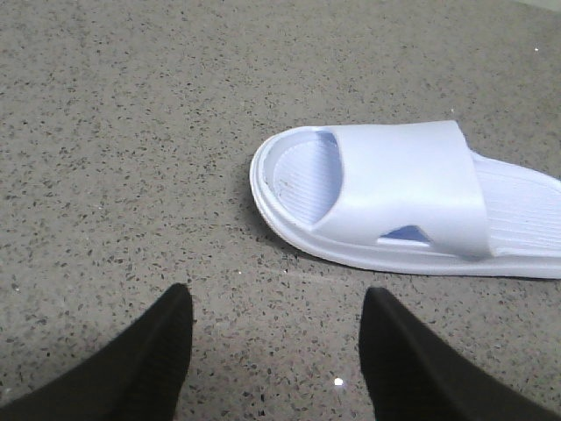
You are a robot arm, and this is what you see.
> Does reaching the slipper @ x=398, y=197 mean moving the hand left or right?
right
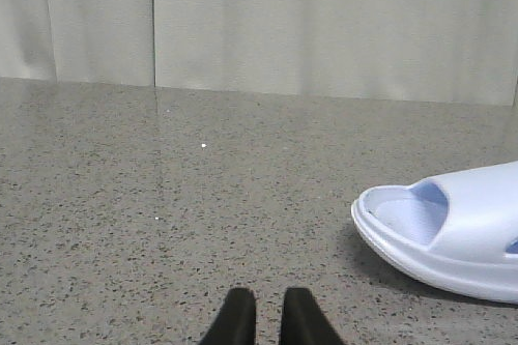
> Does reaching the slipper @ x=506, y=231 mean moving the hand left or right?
right
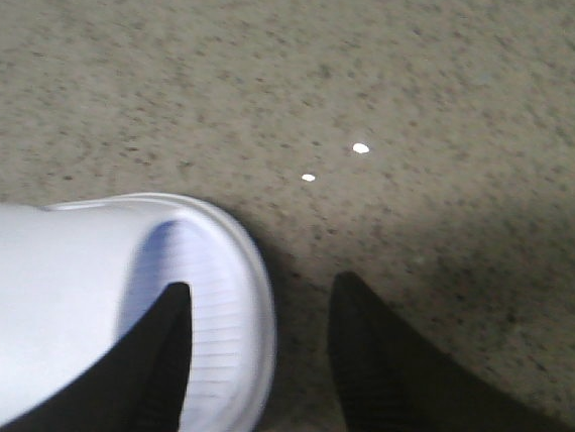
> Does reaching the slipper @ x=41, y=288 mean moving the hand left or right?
left
